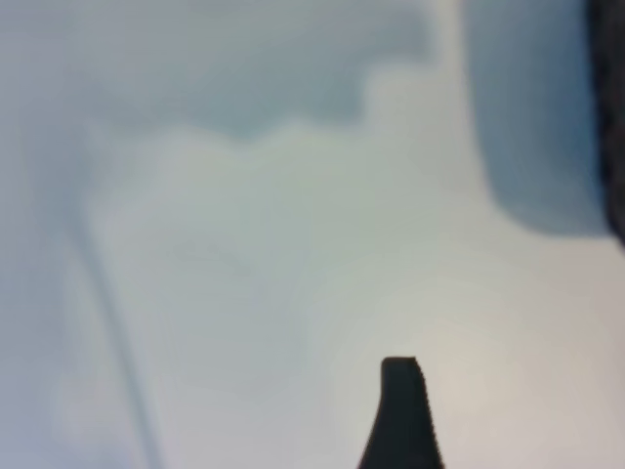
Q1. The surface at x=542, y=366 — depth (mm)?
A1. 247 mm

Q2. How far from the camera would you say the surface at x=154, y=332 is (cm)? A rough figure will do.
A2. 23 cm

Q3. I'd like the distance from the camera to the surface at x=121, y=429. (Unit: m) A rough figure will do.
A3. 0.24 m

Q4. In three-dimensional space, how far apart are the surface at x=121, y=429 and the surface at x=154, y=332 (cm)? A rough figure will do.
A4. 5 cm

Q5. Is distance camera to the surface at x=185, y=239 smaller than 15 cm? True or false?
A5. False

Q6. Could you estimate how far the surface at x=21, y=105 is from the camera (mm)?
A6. 197 mm

